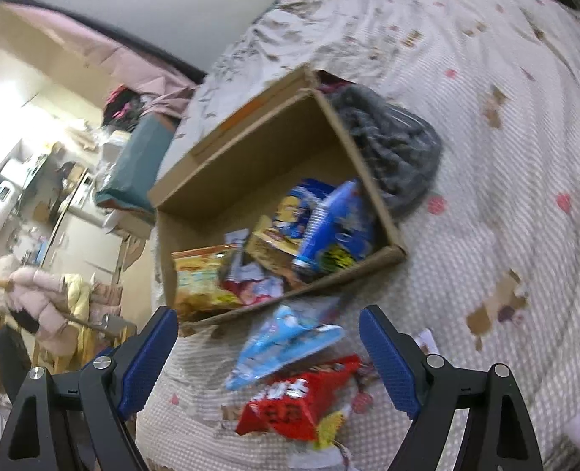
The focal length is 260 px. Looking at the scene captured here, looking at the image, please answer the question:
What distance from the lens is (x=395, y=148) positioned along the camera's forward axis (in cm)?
26.9

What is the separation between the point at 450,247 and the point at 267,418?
227 mm

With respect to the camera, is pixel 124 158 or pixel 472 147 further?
pixel 124 158

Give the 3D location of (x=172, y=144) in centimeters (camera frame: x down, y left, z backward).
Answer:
(-30.1, 37.6, -74.9)

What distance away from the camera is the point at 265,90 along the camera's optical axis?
40.4cm

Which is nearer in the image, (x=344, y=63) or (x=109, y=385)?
(x=109, y=385)

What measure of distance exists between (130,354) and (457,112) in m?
0.377

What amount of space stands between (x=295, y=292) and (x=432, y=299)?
126mm

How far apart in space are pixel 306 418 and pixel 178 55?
1.658 m

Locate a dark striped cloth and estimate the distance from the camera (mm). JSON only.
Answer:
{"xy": [397, 157], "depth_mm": 266}

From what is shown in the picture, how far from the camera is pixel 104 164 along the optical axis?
32.16 inches

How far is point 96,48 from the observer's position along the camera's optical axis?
687 millimetres

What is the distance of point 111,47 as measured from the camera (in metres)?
0.718

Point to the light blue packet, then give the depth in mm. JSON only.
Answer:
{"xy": [283, 347], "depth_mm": 203}

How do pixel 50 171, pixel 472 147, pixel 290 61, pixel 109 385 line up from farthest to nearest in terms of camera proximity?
pixel 50 171 → pixel 290 61 → pixel 472 147 → pixel 109 385

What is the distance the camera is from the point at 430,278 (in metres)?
0.214

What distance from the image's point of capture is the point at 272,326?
0.702 ft

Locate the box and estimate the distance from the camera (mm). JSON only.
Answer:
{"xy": [270, 157], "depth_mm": 328}

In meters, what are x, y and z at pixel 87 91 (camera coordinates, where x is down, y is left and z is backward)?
(-0.999, 1.345, -1.157)

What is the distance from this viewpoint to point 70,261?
6.057ft
